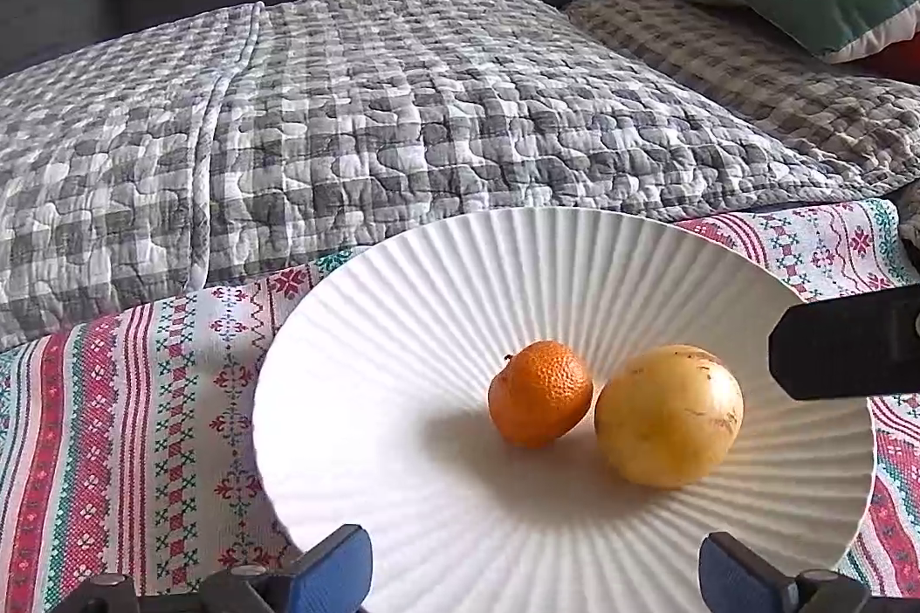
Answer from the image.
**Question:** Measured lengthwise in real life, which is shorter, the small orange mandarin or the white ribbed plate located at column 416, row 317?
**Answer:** the small orange mandarin

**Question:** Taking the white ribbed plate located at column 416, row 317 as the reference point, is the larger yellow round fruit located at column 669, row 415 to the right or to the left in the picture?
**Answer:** right

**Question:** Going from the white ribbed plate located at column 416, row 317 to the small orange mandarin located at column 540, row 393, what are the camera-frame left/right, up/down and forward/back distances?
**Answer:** right 49 millimeters, down 30 millimeters and back 38 millimeters

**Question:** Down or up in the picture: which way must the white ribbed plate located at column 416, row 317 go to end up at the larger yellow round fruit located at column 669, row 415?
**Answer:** down

